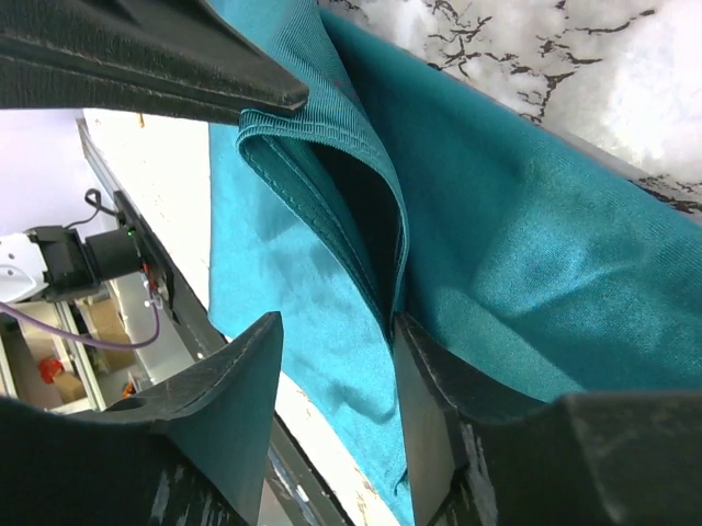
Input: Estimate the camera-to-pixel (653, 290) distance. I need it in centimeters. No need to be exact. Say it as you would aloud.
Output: eleven centimetres
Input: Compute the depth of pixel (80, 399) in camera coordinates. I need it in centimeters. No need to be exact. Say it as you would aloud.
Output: two hundred nineteen centimetres
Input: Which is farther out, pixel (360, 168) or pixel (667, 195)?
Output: pixel (360, 168)
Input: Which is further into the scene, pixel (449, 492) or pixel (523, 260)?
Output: pixel (523, 260)
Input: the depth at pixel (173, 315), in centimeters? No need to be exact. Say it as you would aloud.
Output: fifty-seven centimetres
